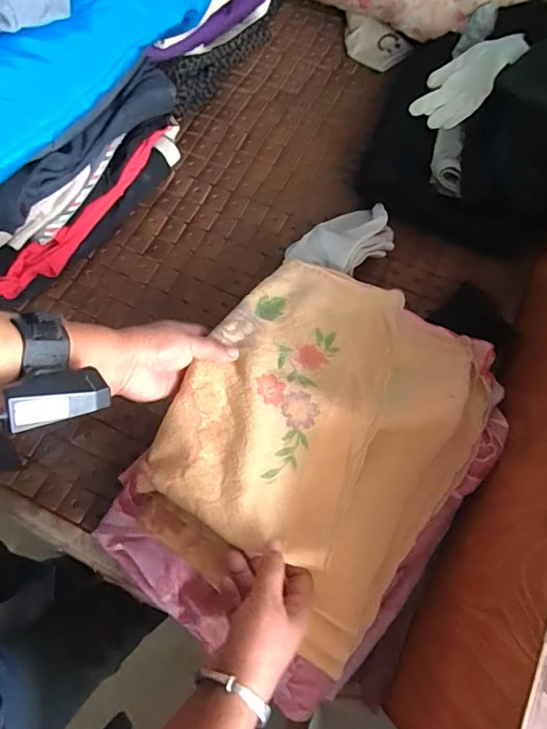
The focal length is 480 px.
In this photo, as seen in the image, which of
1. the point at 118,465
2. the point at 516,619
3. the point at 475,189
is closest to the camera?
the point at 516,619

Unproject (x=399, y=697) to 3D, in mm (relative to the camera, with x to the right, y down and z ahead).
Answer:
(127, 335, 491)

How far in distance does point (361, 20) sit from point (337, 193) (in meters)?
0.340

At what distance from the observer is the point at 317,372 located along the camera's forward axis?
513mm

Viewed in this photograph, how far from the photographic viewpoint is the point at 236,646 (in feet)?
1.110

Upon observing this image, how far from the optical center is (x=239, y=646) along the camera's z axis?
1.108ft

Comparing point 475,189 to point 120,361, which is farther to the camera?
point 475,189

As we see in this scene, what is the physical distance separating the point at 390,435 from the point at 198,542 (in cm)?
21.1

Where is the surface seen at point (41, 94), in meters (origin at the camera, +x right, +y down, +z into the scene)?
(-0.213, -0.249, 0.440)

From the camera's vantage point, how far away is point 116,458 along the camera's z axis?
56.8 centimetres

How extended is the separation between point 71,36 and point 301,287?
1.108ft

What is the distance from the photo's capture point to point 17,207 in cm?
49.6

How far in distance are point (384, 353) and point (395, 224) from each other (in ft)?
0.764

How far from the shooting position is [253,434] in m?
0.455

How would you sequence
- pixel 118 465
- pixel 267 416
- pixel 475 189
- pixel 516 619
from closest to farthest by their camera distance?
pixel 516 619
pixel 267 416
pixel 118 465
pixel 475 189

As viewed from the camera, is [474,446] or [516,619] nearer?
[516,619]

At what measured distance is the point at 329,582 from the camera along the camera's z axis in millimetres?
432

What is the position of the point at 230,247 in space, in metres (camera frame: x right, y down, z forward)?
(-0.060, -0.164, 0.673)

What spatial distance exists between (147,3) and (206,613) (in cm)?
61.5

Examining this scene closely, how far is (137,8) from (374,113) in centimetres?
38.5

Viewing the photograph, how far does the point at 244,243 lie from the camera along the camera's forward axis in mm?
674

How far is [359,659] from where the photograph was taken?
48.9cm
